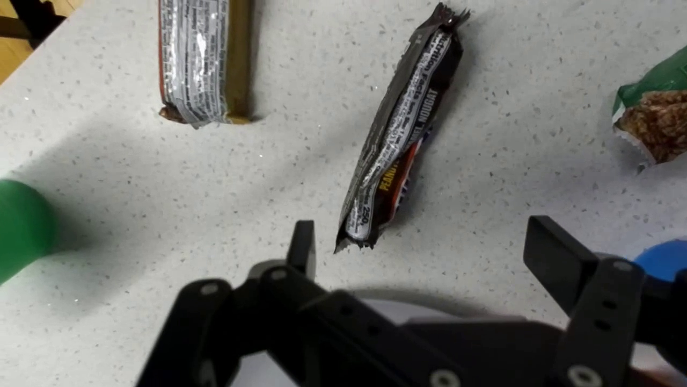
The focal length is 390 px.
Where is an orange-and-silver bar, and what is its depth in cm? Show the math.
Pixel: (198, 59)
Opposite edges: (159, 64), (251, 62)
Size in the image = √((251 − 159)² + (64 − 62)²) = 92 px
Real size ≈ 4.6 cm
Depth = focal length × real size / size in the image = 390 × 4.6 / 92 = 19.5 cm
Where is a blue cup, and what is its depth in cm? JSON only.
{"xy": [665, 258], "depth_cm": 21.8}
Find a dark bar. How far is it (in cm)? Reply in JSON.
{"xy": [397, 135], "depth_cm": 19.8}
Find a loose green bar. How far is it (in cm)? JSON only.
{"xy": [663, 107], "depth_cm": 18.8}
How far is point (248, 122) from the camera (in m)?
0.22
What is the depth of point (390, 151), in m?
0.20
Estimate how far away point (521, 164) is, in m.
0.22
